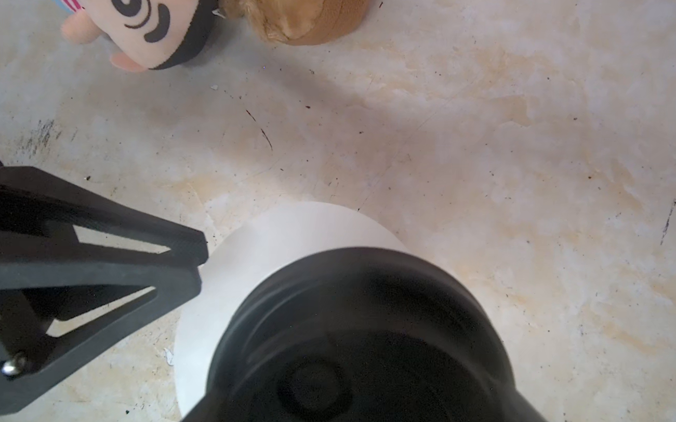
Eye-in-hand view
- From where this photo was taken, how far away is point (498, 46)? Roughly is fine. Say it as you would aloud.
- Three hundred forty-five millimetres.
- Tell me the distance from the viewpoint to point (325, 191). Roughly is fine. Say it as you would aloud.
- Three hundred forty-one millimetres.
- In this image, is point (456, 205) over 200 millimetres away from the camera? Return a boolean.
- True
- closest to cam between point (74, 274) and point (133, 368)?
- Point (74, 274).
- Please report the distance between the lens and point (464, 300). Roughly is fine. Say it as you would aloud.
- Ninety-one millimetres.
